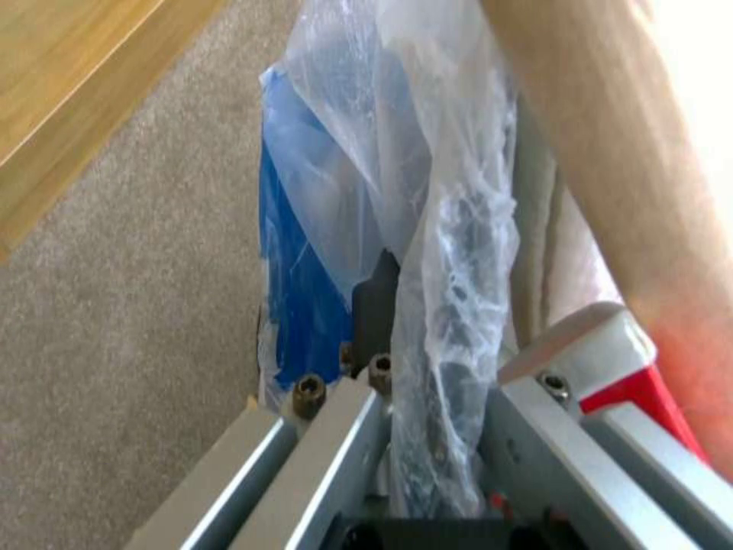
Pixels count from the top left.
Operator: Which one is more distant from the lens: the point at (198,260) or the point at (471,439)? Tell me briefly.
Robot: Looks like the point at (198,260).
Operator: distance camera the point at (173,53)
(in centimeters) Tell me briefly.
Robot: Roughly 46.6 centimeters from the viewpoint.
Operator: Depth of the point at (243,209) from the viewer, in centimeters? Tell me briefly.
Robot: Looks like 47.4 centimeters.
